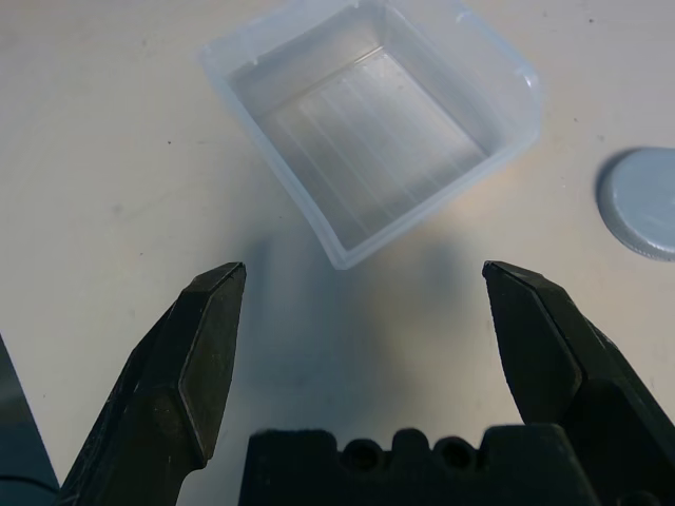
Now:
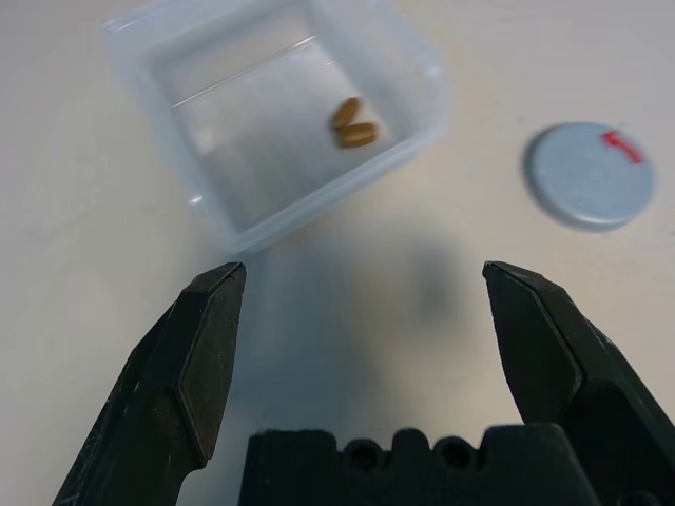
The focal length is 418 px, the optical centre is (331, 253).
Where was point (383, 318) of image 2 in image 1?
[447, 330]
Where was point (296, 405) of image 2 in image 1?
[356, 406]
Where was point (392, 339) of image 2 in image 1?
[455, 352]
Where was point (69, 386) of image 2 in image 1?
hidden
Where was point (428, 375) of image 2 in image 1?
[489, 391]
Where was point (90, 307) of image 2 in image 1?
[162, 290]
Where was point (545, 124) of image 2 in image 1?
[629, 147]
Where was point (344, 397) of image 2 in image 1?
[403, 404]
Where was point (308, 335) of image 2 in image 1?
[371, 339]
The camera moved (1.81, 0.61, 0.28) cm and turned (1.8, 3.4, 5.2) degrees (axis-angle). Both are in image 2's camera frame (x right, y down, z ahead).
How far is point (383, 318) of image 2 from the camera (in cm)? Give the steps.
In image 1: (447, 330)
Lens distortion: small
Without the rotation = (447, 330) rotated by (-1.8, -3.4, -5.2) degrees = (428, 333)
Parallax in x = 428 - 383 = 45 px
Pixels from centre = 428 - 331 = 97 px
Depth = (focal length · move right - pixels from centre · move ahead) / parallax = (418 · 1.81 - 97 · 0.28) / 45 = (756.58 - 27.16) / 45 = 729.42 / 45 = 16.2 cm
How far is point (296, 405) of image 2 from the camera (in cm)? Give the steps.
In image 1: (356, 406)
Lens distortion: small
Without the rotation = (356, 406) rotated by (-1.8, -3.4, -5.2) degrees = (346, 419)
Parallax in x = 346 - 296 = 50 px
Pixels from centre = 346 - 331 = 15 px
Depth = (focal length · move right - pixels from centre · move ahead) / parallax = (418 · 1.81 - 15 · 0.28) / 50 = (756.58 - 4.2) / 50 = 752.38 / 50 = 15.0 cm
